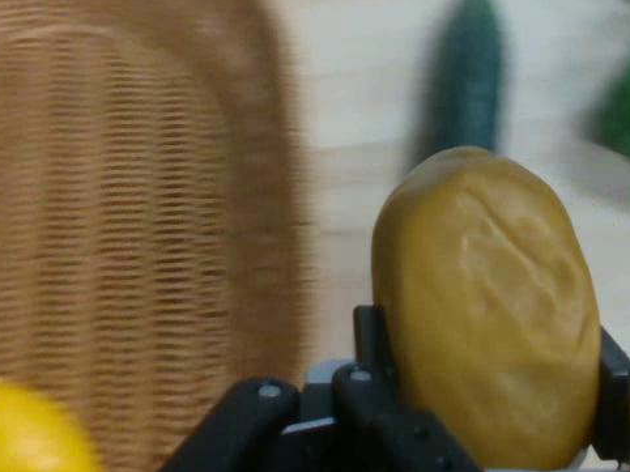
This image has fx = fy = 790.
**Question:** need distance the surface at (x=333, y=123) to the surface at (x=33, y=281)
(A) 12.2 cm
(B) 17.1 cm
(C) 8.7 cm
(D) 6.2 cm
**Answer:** B

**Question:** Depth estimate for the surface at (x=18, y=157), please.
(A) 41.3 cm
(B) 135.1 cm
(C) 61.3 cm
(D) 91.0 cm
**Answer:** A

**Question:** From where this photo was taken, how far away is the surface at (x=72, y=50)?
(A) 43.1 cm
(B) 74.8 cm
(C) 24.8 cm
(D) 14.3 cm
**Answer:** A

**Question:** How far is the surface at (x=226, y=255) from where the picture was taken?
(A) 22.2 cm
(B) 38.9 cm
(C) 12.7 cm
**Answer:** B

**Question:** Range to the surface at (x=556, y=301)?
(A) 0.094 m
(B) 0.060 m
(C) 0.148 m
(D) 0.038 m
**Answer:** C

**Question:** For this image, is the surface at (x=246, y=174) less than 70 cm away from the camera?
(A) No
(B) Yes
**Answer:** B

